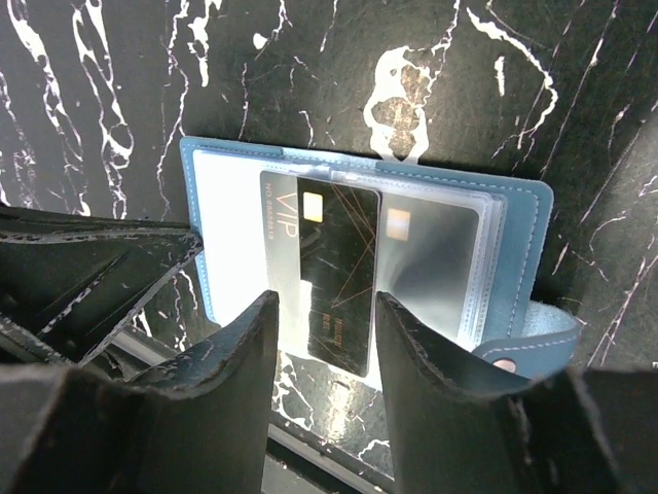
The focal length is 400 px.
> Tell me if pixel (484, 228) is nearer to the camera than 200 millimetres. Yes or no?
yes
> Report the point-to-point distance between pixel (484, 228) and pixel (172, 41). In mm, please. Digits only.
154
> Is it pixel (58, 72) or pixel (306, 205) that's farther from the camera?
pixel (58, 72)
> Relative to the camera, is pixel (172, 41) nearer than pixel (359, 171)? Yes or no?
no
